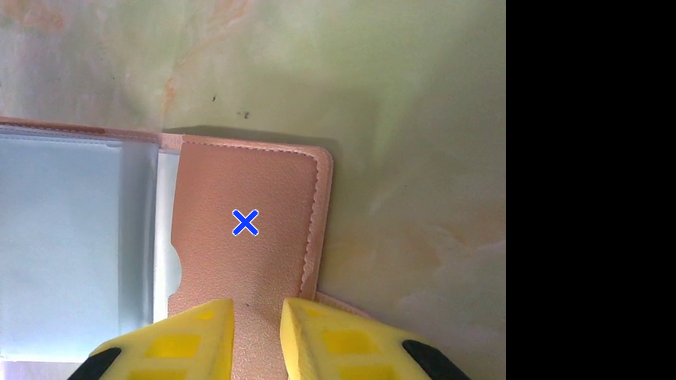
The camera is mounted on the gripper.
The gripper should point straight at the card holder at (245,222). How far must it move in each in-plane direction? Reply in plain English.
The planar move that aligns the end effector with the card holder at (245,222) is 0.005 m to the left and 0.020 m up.
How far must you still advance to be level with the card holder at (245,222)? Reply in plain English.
The axial distance from the jaws to the card holder at (245,222) is 0.018 m.
